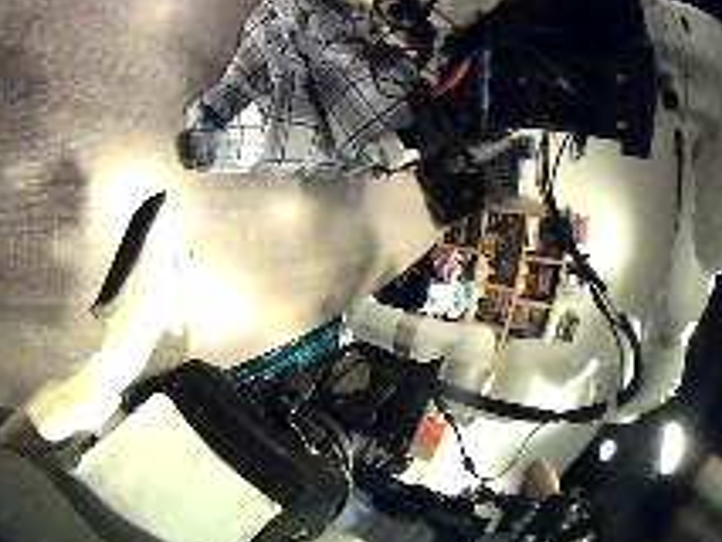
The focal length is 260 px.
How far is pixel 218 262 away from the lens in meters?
0.212

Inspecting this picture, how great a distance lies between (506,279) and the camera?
245.8 cm

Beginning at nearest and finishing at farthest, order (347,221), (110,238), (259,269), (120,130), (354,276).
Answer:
(120,130)
(110,238)
(259,269)
(347,221)
(354,276)

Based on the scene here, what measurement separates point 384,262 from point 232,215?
0.355 metres

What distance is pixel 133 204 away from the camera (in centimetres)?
13.2

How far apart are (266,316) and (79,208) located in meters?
0.218

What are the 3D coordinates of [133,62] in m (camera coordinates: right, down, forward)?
(-0.153, -0.135, 0.089)

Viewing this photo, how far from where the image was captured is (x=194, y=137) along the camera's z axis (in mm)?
136

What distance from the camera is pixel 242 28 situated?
0.471 feet

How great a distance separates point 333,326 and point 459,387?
28.7 cm

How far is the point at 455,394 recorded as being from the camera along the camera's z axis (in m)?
0.474

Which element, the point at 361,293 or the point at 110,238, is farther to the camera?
the point at 361,293

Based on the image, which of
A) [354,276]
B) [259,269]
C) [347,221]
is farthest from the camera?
[354,276]

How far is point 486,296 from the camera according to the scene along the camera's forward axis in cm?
245.1

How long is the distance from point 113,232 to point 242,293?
139 mm

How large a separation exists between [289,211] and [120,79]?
20.8 centimetres

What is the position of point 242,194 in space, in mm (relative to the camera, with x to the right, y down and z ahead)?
(-108, -67, 212)

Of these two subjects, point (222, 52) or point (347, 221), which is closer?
point (222, 52)

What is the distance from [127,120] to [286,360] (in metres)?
0.473

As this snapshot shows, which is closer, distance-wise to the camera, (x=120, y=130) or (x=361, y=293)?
(x=120, y=130)

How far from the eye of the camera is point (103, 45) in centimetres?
6.4

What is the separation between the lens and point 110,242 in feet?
0.412

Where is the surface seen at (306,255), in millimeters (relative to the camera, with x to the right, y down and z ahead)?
(-66, -18, 317)
